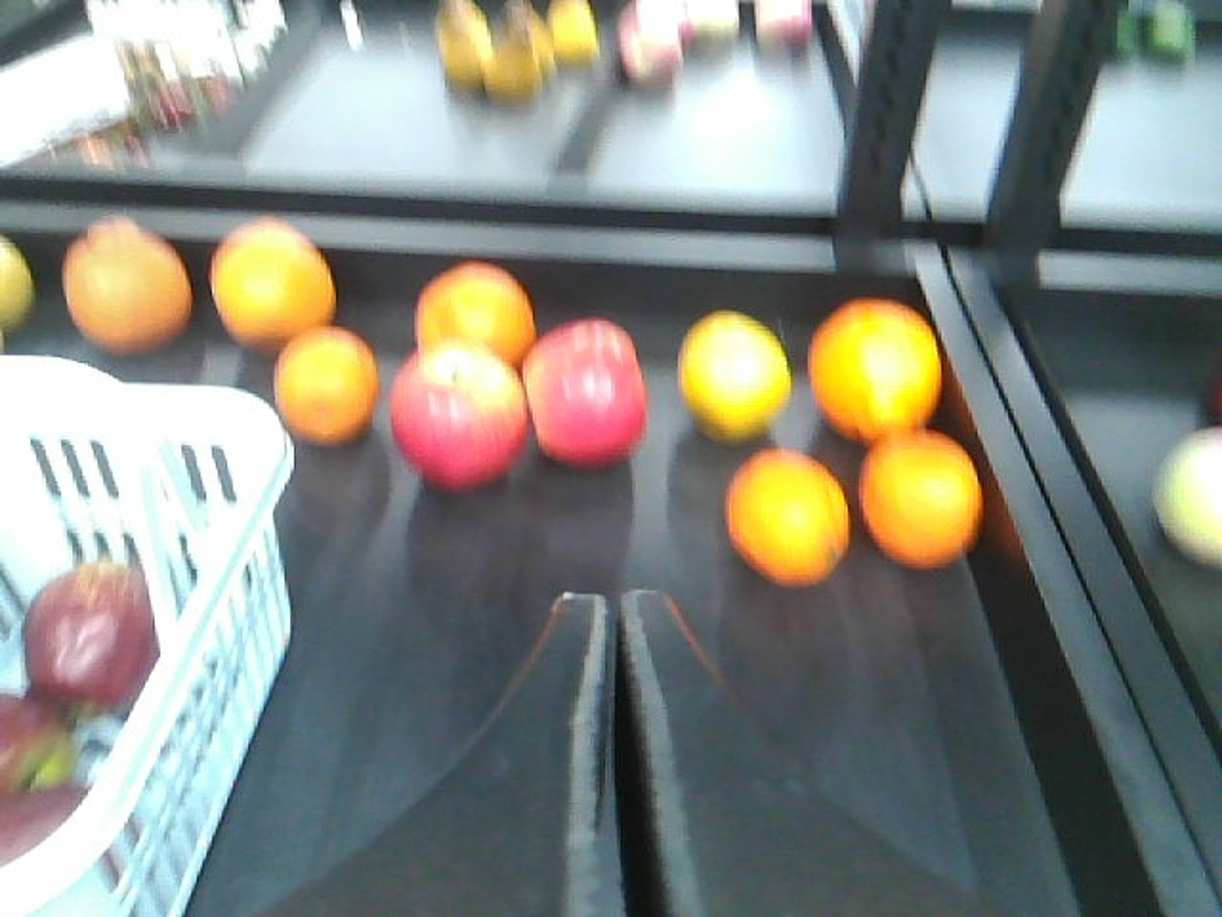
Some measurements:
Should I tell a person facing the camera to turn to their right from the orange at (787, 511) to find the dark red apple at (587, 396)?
yes

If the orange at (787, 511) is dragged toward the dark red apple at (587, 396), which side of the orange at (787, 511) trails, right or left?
right

